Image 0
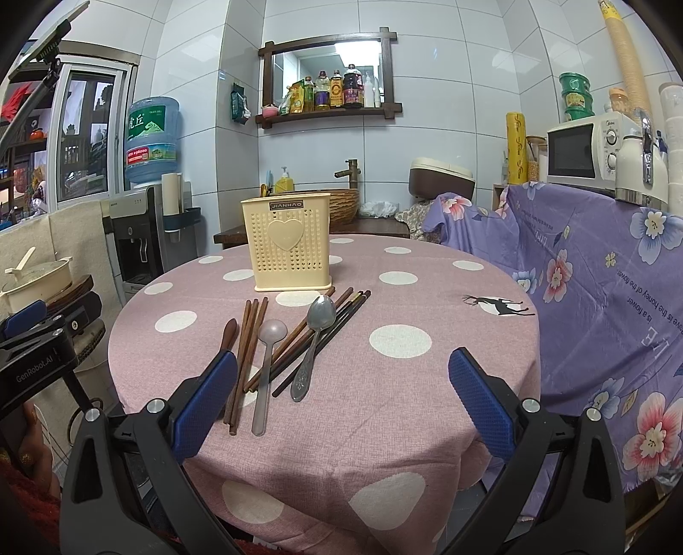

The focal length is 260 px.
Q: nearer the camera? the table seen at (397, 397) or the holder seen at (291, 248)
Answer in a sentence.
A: Of the holder seen at (291, 248) and the table seen at (397, 397), the one nearer the lens is the table.
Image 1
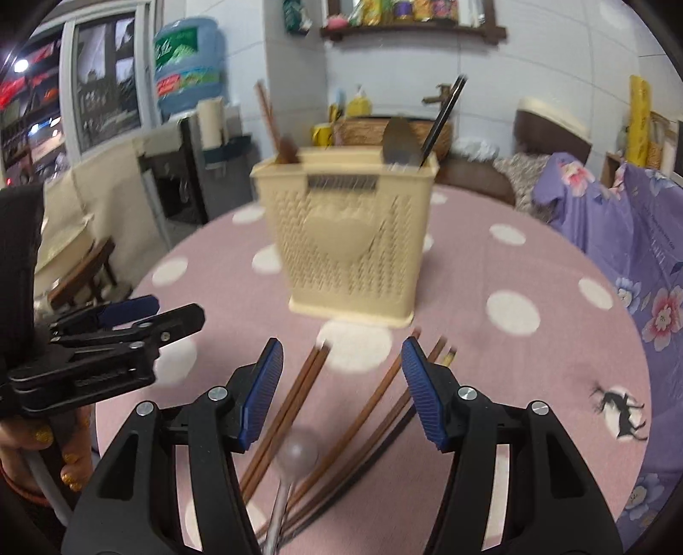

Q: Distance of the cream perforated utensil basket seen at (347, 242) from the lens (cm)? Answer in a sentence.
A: The cream perforated utensil basket seen at (347, 242) lies at roughly 20.7 cm from the camera.
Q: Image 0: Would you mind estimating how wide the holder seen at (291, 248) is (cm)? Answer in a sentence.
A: Edge to edge, the holder seen at (291, 248) spans 13.0 cm.
